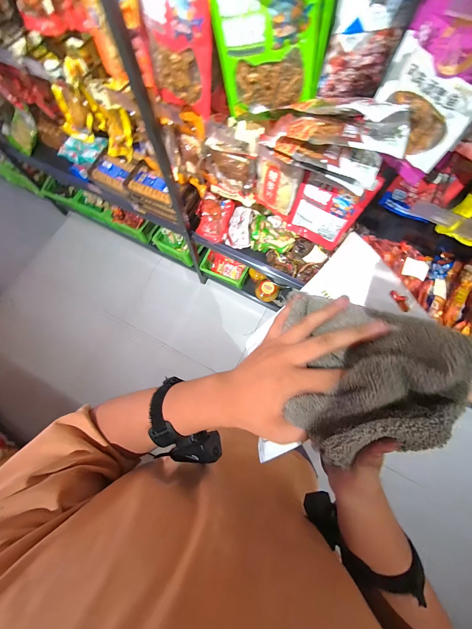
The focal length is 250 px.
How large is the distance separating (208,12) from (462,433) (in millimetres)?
2388

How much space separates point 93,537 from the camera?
0.201 meters

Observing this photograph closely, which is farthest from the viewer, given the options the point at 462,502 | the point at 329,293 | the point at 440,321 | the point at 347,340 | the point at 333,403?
the point at 462,502

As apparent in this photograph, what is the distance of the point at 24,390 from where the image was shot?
1.707 meters

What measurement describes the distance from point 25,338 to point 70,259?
693 mm

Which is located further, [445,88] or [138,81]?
[138,81]

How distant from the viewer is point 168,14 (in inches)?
19.27

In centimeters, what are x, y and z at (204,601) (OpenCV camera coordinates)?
(-2.2, 20.1, 17.4)

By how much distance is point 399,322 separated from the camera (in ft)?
0.679

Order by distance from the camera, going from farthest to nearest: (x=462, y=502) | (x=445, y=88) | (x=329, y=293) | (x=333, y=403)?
(x=462, y=502), (x=445, y=88), (x=329, y=293), (x=333, y=403)

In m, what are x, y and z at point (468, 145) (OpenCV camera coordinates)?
(0.525, -0.382, 0.564)

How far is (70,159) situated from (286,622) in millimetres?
1689

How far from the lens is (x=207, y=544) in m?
0.212

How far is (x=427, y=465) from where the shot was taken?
202.5 centimetres

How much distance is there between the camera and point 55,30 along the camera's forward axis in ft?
2.197

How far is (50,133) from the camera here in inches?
49.48

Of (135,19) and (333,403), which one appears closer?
(333,403)

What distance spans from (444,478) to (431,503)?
0.270m

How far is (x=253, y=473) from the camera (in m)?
0.340

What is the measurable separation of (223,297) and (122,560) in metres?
1.549

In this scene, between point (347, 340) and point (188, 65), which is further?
point (188, 65)

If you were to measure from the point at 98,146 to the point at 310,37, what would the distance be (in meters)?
1.109

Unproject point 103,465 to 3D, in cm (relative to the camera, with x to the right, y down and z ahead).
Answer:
(-15.3, 17.5, 28.8)
